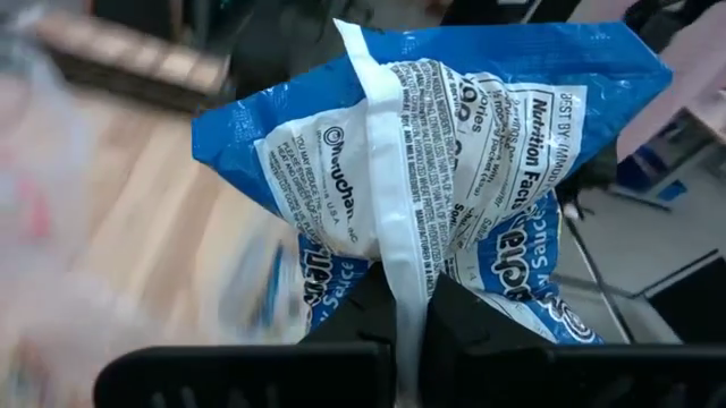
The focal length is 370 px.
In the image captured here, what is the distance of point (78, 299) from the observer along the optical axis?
1.208 ft

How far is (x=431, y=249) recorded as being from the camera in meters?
0.085

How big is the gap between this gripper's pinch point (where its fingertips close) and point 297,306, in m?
0.360

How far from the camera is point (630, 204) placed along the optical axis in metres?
2.965

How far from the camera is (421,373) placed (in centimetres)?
8.2

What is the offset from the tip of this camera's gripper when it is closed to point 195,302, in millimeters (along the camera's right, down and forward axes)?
(-200, 86, 298)

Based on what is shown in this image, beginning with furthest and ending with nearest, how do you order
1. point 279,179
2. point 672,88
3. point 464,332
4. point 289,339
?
point 672,88 > point 289,339 > point 279,179 > point 464,332

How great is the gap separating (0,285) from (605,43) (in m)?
0.507

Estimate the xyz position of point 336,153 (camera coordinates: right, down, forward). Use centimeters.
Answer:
(-0.8, -1.4, 9.5)

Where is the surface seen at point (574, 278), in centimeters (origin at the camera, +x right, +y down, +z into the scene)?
(118.1, 39.9, 206.7)

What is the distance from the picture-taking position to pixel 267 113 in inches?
4.13

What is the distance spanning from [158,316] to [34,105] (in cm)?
38.1

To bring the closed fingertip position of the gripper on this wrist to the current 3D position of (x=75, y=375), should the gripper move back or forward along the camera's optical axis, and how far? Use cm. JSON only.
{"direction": "forward", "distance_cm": 21.6}

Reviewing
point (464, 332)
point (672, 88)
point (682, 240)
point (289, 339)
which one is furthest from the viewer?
point (682, 240)

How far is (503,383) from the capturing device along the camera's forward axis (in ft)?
0.147

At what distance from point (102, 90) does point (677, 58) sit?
271.9 cm

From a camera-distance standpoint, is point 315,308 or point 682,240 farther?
point 682,240

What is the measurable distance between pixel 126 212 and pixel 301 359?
510 mm

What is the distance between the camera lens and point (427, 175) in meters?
0.088

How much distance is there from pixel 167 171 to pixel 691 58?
2.635 meters

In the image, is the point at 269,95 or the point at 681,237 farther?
the point at 681,237

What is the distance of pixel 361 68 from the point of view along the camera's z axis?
95 millimetres

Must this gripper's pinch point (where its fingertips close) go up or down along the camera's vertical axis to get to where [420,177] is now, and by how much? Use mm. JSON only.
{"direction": "up", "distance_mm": 26}

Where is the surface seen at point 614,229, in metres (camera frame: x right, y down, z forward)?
(1.786, 0.156, 2.621)

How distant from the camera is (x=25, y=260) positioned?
37.6cm

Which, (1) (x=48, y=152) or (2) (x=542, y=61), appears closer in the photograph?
(2) (x=542, y=61)

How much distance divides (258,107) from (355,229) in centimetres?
4.7
